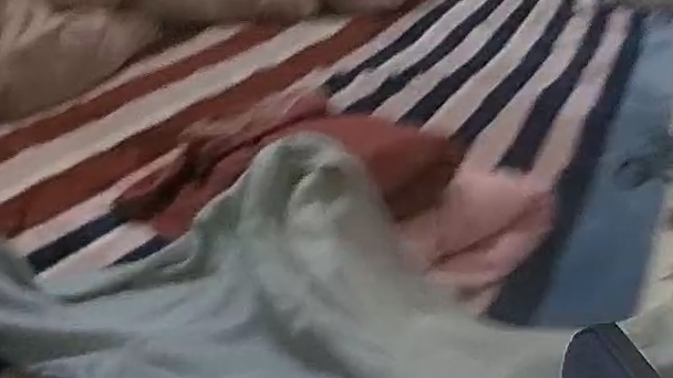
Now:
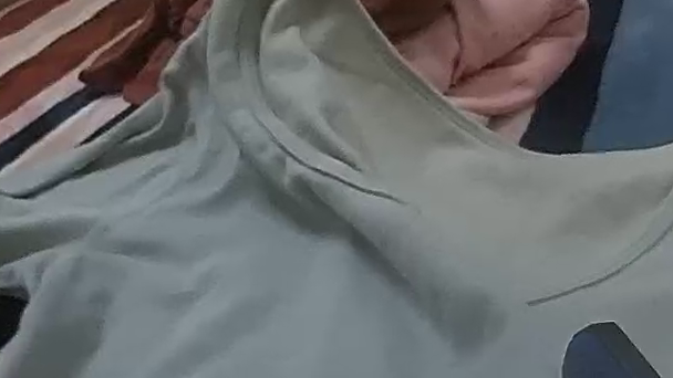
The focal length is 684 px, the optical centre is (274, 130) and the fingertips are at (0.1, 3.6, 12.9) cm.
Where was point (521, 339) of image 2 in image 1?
out of view
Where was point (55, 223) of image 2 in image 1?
[98, 332]
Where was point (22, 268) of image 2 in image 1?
[71, 365]
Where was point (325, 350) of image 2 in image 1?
out of view
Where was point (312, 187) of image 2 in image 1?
[317, 334]
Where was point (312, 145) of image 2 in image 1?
[320, 301]
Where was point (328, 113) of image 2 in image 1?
[335, 277]
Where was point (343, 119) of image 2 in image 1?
[347, 283]
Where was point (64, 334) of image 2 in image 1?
out of view
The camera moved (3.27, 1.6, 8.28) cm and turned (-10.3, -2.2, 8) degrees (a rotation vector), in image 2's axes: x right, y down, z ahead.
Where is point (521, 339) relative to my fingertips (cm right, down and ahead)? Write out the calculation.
In image 1: out of view, so can't triangulate
Depth ~ 19.8 cm
Right of the camera ~ 7.8 cm
Down from the camera ~ 6.6 cm
Offset = (right, down, depth) - fingertips = (7.8, 6.6, 19.8) - (0.1, 3.6, 12.9) = (7.7, 3.0, 6.9) cm
Between the fingers? no
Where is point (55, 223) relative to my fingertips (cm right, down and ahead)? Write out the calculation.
In image 1: (98, 332)
Lens distortion: large, but it has little effect on this depth
Without the rotation = (98, 332) rotated by (10.3, 2.2, -8) degrees = (152, 222)
Parallax in x = 152 - 55 = 97 px
Pixels from centre = 152 - 274 = -122 px
Depth = (focal length * move right - pixels from centre * move ahead) / parallax = (684 * 3.27 - (-122) * 8.28) / 97 = (2236.68 - (-1010.16)) / 97 = 3246.84 / 97 = 33.5 cm
Right of the camera ~ -11.2 cm
Down from the camera ~ 4.8 cm
Offset = (right, down, depth) - fingertips = (-11.2, 4.8, 33.5) - (0.1, 3.6, 12.9) = (-11.3, 1.2, 20.6) cm
Between the fingers? no
